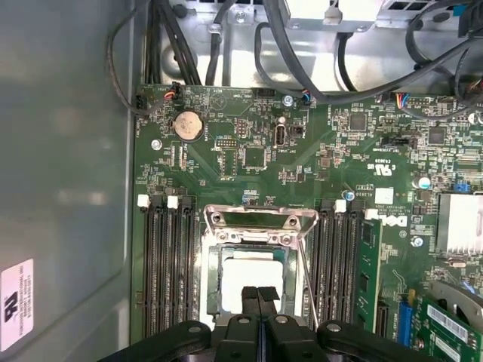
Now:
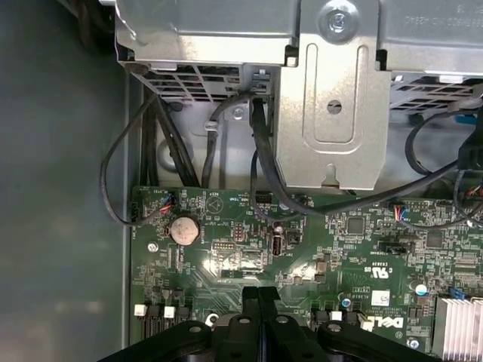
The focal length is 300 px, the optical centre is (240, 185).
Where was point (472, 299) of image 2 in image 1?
[475, 194]
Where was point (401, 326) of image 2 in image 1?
[405, 224]
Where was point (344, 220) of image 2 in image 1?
[346, 116]
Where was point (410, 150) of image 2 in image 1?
[411, 38]
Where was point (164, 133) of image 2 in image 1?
[168, 34]
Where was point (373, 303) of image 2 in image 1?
[376, 201]
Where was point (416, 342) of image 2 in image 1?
[420, 240]
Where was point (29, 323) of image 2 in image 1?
[37, 133]
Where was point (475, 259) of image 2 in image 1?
[477, 156]
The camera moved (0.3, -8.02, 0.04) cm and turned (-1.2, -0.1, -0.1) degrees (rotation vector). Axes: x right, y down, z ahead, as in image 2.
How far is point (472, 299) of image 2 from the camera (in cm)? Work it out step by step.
Match in image 1: (475, 194)
Lens distortion: small
Corrected for the turn = (475, 194) rotated by (1.2, 0.1, 0.1) degrees = (476, 188)
Parallax in y = 188 − 299 = -111 px
Pixels from centre = 188 − 185 = 3 px
Depth = (focal length × move down − pixels from centre × move ahead) ÷ parallax = (300 × (-8.02) − 3 × 0.04) ÷ (-111) = (-2406 − 0.12) ÷ (-111) = -2406.12 ÷ (-111) = 21.7 cm
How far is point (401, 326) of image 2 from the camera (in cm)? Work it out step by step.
Match in image 1: (405, 224)
Lens distortion: small
Corrected for the turn = (405, 224) rotated by (1.2, 0.1, 0.1) degrees = (405, 218)
Parallax in y = 218 − 326 = -108 px
Pixels from centre = 218 − 185 = 33 px
Depth = (focal length × move down − pixels from centre × move ahead) ÷ parallax = (300 × (-8.02) − 33 × 0.04) ÷ (-108) = (-2406 − 1.32) ÷ (-108) = -2407.32 ÷ (-108) = 22.3 cm
